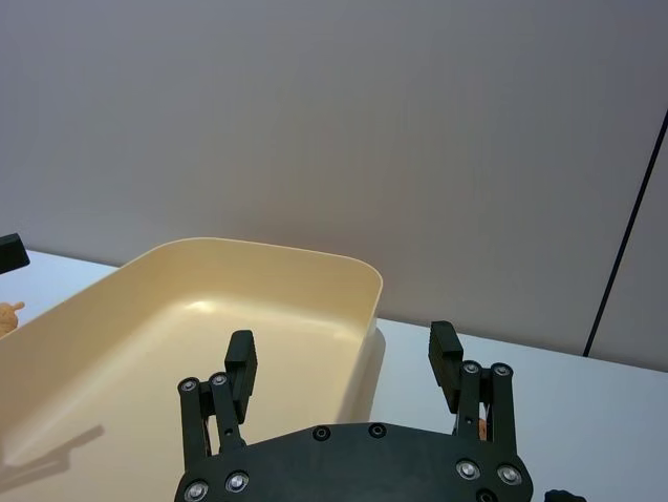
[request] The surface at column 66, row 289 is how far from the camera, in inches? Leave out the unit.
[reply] 20.1
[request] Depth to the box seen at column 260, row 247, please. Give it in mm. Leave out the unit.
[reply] 443
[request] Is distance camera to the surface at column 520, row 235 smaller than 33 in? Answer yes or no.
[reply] Yes
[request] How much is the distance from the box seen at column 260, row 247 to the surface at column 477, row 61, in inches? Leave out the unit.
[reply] 10.6
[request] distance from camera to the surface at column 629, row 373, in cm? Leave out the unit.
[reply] 39.0
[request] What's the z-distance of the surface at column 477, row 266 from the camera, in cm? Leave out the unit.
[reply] 41.4
